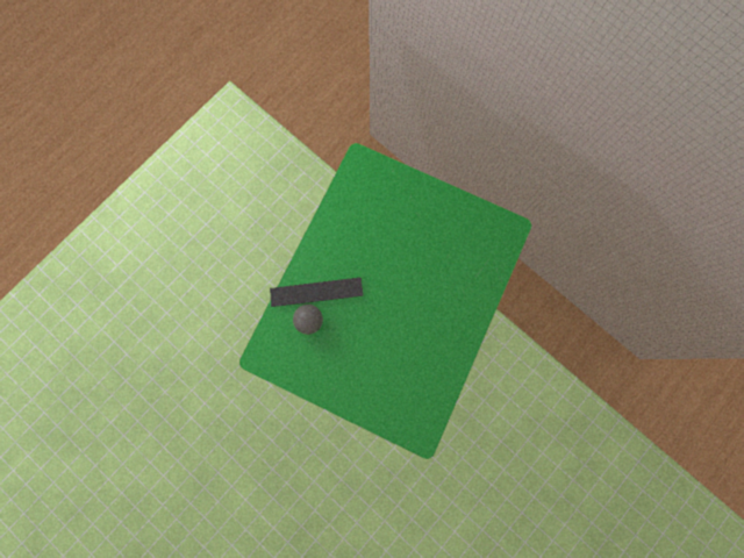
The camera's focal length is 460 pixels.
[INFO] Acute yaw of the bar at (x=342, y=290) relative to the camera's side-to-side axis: 7 deg
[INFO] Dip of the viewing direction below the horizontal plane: 80 deg
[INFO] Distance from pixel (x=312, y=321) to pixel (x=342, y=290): 7.2 centimeters
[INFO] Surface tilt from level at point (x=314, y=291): 0 deg
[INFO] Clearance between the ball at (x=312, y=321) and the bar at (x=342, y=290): 1.0 centimeters
